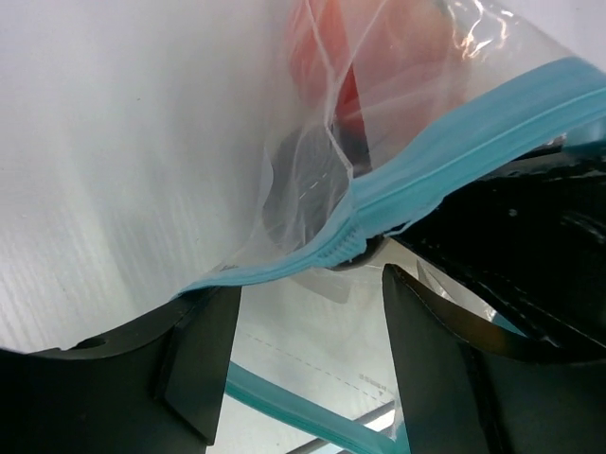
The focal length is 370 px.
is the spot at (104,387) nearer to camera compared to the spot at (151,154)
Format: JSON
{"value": true}
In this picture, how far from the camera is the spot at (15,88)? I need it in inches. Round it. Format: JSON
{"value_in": 6}
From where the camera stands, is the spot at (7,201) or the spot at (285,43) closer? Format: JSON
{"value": "spot at (7,201)"}
